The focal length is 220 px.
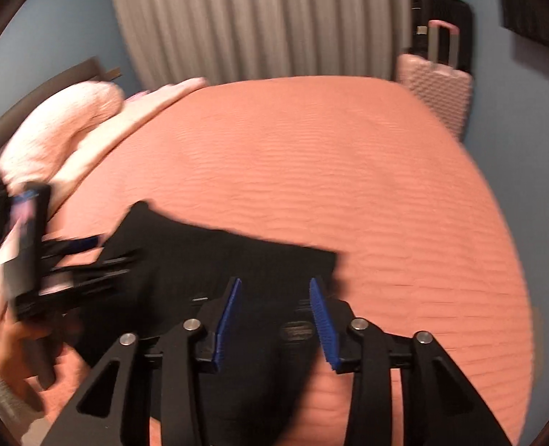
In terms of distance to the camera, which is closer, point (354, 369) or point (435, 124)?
point (354, 369)

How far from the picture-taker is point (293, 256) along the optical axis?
0.25 m

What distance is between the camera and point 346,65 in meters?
1.20

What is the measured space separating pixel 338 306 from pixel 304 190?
297 mm

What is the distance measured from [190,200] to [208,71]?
5.239ft

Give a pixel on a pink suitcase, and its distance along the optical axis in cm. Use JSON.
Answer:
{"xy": [439, 93], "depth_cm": 83.3}

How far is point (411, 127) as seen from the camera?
0.50 meters

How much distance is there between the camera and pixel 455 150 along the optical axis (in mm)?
426

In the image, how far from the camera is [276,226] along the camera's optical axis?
1.086 feet

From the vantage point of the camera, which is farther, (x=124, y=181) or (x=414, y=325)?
(x=124, y=181)

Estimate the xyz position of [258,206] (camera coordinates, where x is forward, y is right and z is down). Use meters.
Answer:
(0.362, -0.026, -0.026)

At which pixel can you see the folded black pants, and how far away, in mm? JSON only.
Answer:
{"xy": [218, 274], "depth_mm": 252}

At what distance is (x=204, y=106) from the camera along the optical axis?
0.79 meters

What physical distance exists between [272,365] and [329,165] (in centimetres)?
35.6

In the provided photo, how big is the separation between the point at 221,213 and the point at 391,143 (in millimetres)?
410

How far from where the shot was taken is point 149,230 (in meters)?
0.31

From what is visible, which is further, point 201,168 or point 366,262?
point 201,168

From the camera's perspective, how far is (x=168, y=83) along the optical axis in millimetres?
1546

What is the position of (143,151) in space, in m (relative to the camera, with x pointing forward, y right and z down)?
(0.594, -0.410, -0.224)
